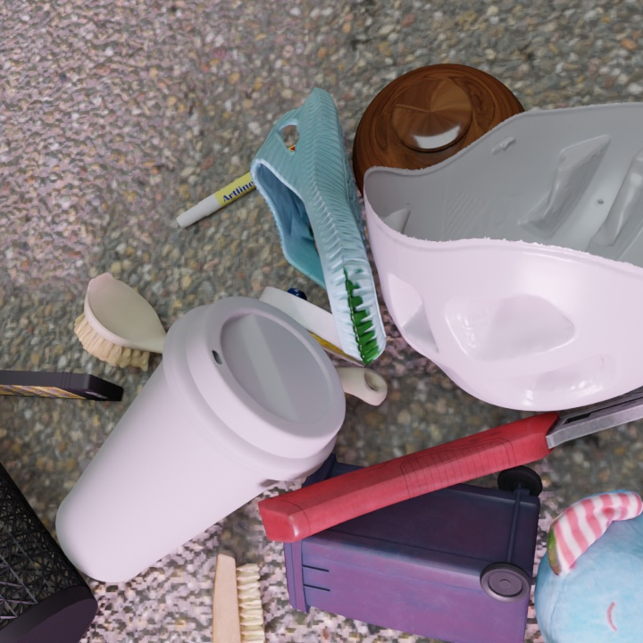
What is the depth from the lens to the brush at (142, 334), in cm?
63.6
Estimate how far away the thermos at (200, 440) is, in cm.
57.0
